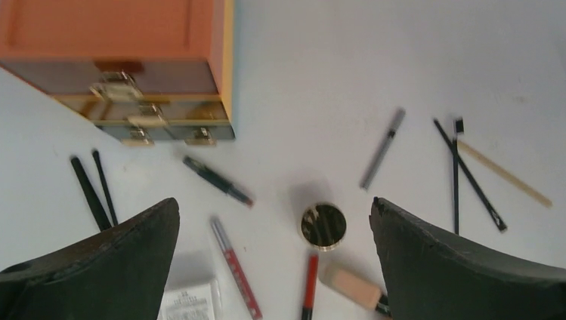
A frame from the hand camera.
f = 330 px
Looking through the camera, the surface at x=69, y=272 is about 70 millimetres away.
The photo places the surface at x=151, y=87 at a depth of 285 millimetres.
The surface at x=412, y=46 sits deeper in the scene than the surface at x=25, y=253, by 89 millimetres.
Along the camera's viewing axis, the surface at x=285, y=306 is 406 millimetres out.
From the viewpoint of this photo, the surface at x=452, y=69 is 490 millimetres away.
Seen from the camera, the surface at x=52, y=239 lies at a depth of 412 millimetres.
